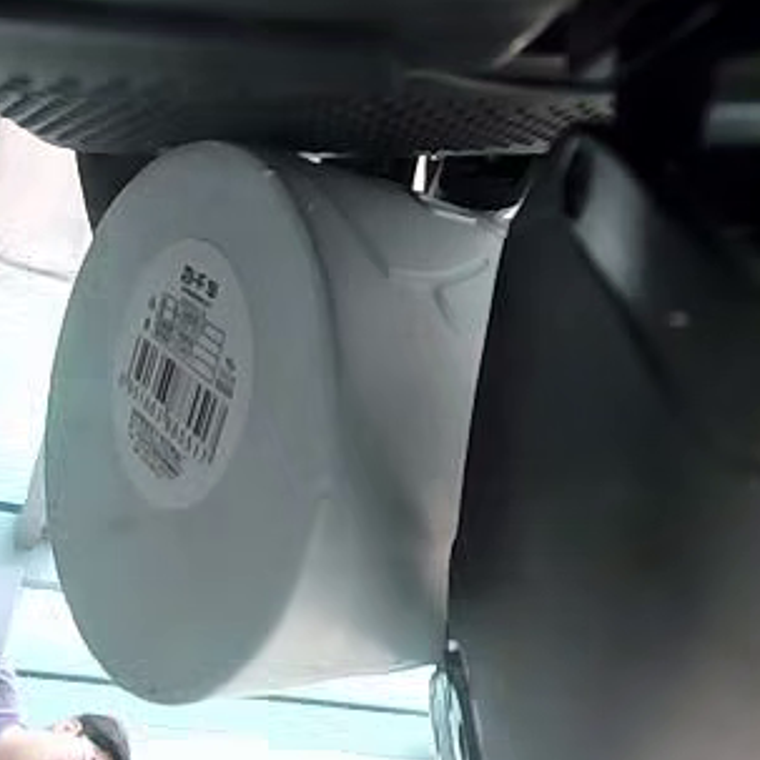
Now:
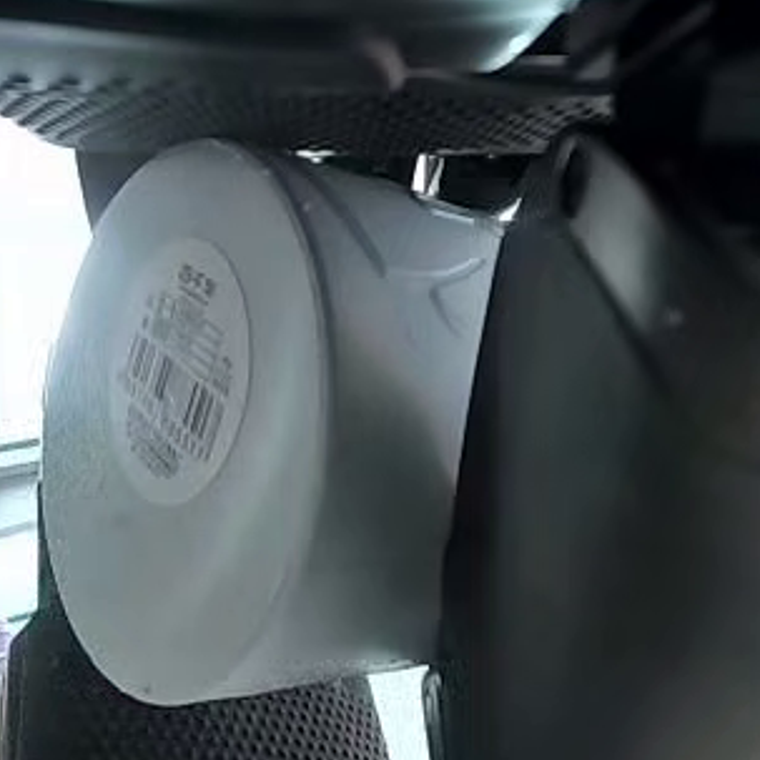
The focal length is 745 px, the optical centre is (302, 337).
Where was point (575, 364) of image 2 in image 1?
on the gripper
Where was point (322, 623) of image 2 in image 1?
moved
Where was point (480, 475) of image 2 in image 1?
on the gripper
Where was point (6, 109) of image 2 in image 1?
on the gripper
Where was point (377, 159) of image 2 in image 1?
on the gripper
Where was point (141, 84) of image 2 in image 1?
on the gripper
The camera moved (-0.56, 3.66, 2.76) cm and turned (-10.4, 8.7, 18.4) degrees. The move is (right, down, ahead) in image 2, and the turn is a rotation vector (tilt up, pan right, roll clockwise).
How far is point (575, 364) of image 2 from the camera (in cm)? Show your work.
Match in image 1: it moves with the camera, so can't triangulate
Estimated depth ≈ 5.2 cm
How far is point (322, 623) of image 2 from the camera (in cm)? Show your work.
Match in image 1: it moved, so can't triangulate
Estimated depth ≈ 6.7 cm
